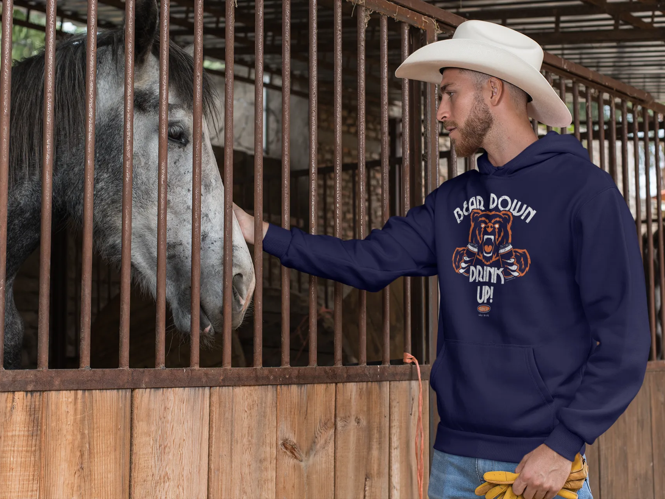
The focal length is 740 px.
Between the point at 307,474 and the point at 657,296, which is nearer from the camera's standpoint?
the point at 307,474

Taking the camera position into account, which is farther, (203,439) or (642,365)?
(203,439)

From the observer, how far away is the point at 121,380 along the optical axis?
5.54 feet

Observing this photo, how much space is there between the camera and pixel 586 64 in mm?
7633

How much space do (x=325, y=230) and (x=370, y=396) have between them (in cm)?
535

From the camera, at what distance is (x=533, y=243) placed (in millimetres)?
1710

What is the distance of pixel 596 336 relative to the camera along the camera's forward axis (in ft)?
5.22

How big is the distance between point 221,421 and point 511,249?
848 mm

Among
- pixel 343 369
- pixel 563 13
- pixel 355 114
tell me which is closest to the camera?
pixel 343 369

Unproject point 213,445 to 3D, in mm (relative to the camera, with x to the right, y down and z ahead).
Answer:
(-301, 497, 1864)

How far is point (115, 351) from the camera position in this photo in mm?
4968

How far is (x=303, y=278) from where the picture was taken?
8.49 m

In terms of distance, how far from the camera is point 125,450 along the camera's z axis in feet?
5.54

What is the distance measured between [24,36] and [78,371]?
1055 cm

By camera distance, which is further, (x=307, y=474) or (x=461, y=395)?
(x=307, y=474)

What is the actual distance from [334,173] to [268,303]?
285 cm

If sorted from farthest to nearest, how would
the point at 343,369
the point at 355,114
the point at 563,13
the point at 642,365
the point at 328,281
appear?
the point at 355,114 → the point at 328,281 → the point at 563,13 → the point at 343,369 → the point at 642,365

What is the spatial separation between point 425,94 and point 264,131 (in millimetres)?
7806

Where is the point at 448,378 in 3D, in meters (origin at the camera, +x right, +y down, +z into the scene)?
(0.28, 0.31, 1.79)

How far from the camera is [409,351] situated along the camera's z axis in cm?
243

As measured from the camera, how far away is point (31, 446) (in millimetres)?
1538

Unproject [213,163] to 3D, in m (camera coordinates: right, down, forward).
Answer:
(-0.34, -0.24, 2.07)

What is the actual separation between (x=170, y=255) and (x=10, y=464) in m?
0.69
